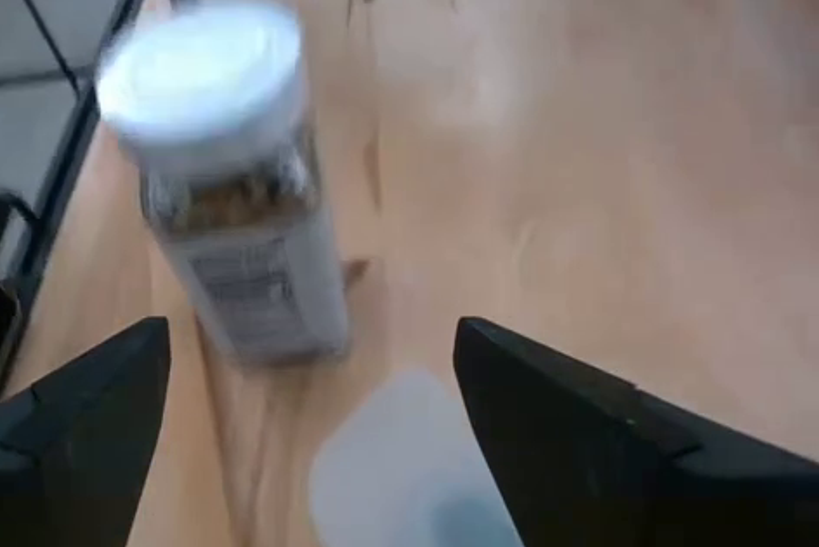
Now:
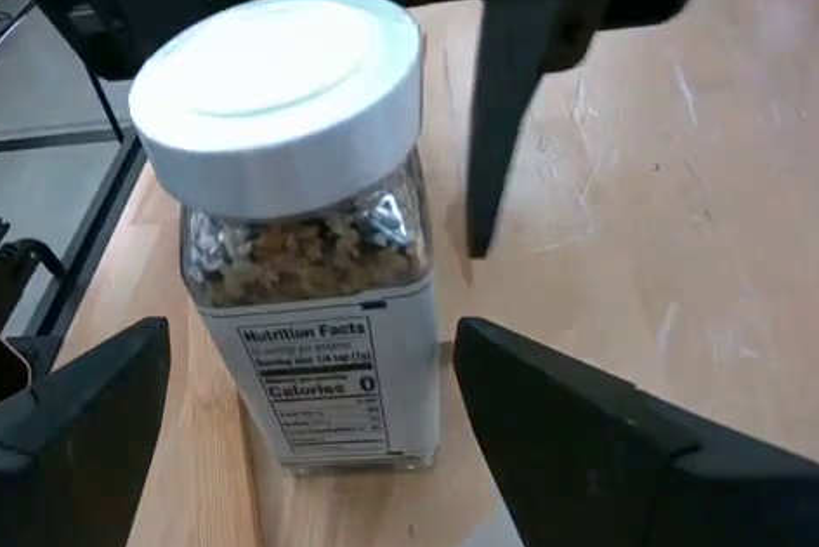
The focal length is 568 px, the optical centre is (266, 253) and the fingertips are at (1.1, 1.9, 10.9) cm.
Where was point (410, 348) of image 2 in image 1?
[316, 265]
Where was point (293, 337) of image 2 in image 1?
[228, 259]
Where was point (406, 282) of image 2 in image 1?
[305, 215]
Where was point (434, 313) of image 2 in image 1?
[331, 237]
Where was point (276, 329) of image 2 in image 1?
[215, 254]
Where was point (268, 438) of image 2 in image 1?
[216, 337]
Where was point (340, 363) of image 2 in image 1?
[265, 277]
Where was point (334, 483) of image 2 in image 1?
[269, 368]
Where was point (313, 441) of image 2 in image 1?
[250, 339]
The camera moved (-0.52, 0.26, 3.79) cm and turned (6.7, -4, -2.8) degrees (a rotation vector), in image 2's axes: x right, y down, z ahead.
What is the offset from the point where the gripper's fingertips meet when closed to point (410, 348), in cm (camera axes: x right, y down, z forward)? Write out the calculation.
Match in image 1: (316, 265)
Lens distortion: small
Corrected for the turn = (316, 265) rotated by (-6.7, 4, 2.8) degrees = (355, 336)
Parallax in x = 355 − 410 = -55 px
Pixels from centre = 355 − 266 = 89 px
Depth = (focal length × move right − pixels from centre × move ahead) ÷ parallax = (568 × (-0.52) − 89 × 3.79) ÷ (-55) = (-295.36 − 337.31) ÷ (-55) = -632.67 ÷ (-55) = 11.5 cm
Right of the camera = (x − centre x) × depth ÷ focal length = (410 − 266) × 11.5 ÷ 568 = 2.9 cm
Down from the camera = (y − centre y) × depth ÷ focal length = (348 − 253) × 11.5 ÷ 568 = 1.9 cm
From the fingertips = (right, down, depth) − fingertips = (2.9, 1.9, 11.5) − (1.1, 1.9, 10.9) = (1.8, 0.0, 0.6) cm
Is that point where the fingertips would close? maybe
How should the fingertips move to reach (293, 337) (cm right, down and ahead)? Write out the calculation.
Match in image 1: (228, 259)
Lens distortion: small
Corrected for the turn = (228, 259) rotated by (-6.7, 4, 2.8) degrees = (266, 325)
Parallax in x = 266 − 293 = -27 px
Pixels from centre = 266 − 266 = 0 px
Depth = (focal length × move right − pixels from centre × move ahead) ÷ parallax = (568 × (-0.52) − 0 × 3.79) ÷ (-27) = (-295.36 − 0) ÷ (-27) = -295.36 ÷ (-27) = 10.9 cm
Right of the camera = (x − centre x) × depth ÷ focal length = (293 − 266) × 10.9 ÷ 568 = 0.5 cm
Down from the camera = (y − centre y) × depth ÷ focal length = (337 − 253) × 10.9 ÷ 568 = 1.6 cm
From the fingertips = (right, down, depth) − fingertips = (0.5, 1.6, 10.9) − (1.1, 1.9, 10.9) = (-0.6, -0.3, 0.0) cm
Is that point where the fingertips would close? yes
